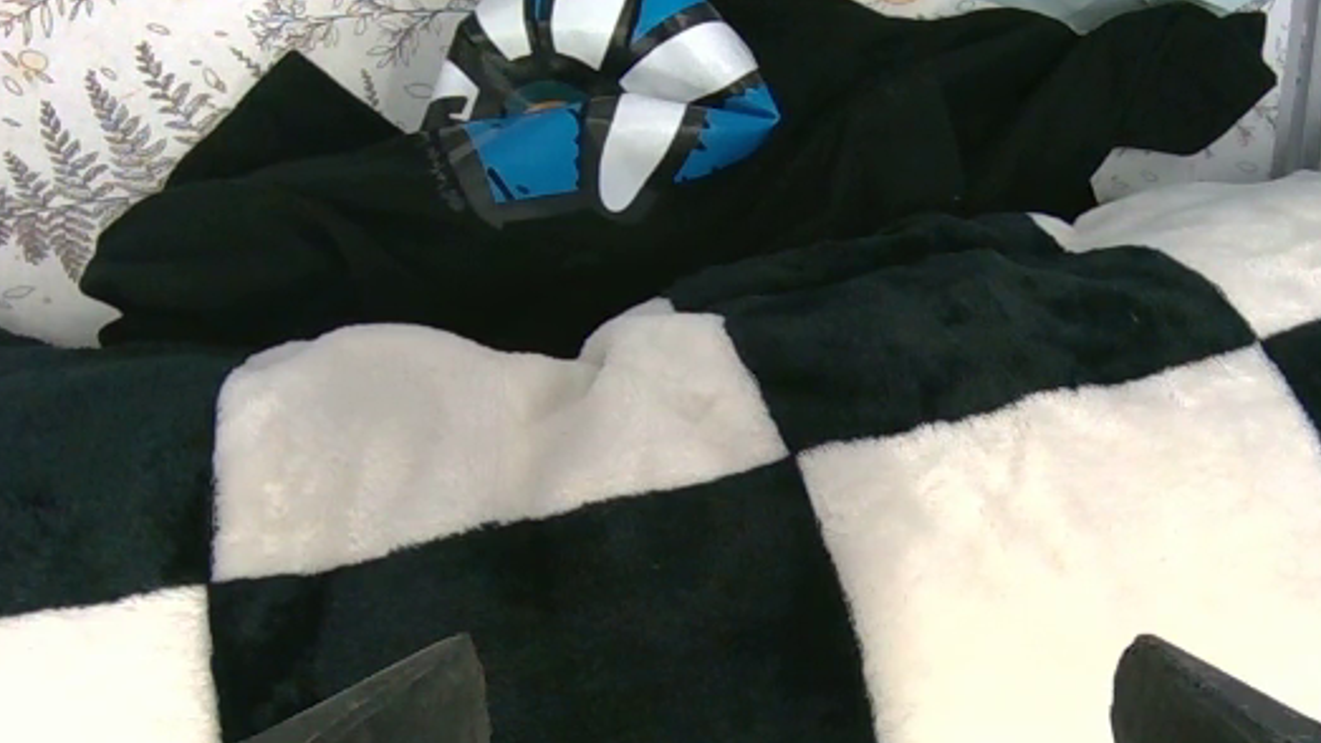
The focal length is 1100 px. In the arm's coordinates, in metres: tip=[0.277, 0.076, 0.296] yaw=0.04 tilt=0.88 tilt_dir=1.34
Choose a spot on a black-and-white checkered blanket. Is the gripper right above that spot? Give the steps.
Black-and-white checkered blanket: pixel (804, 537)
Spot straight below the gripper: (653, 586)
Offset right in the picture ≈ 0.037 m
Offset up in the picture ≈ 0.012 m
Picture right, in the arm's axes = (cos(yaw), sin(yaw)) = (cos(0.04), sin(0.04)) = (0.999, 0.040)
Picture up, in the arm's axes = (-sin(yaw), cos(yaw)) = (-0.040, 0.999)
Move = offset right * picture right + offset up * picture up = 0.037 * (0.999, 0.040) + 0.012 * (-0.040, 0.999) = (0.036, 0.013) m
Goal = tip + move = (0.277, 0.076) + (0.036, 0.013) = (0.313, 0.089) m
Distance to move = sqrt(0.036^2 + 0.013^2) = 0.038 m
Lined up (within 0.02 m)? 0.038 >= 0.02, so no
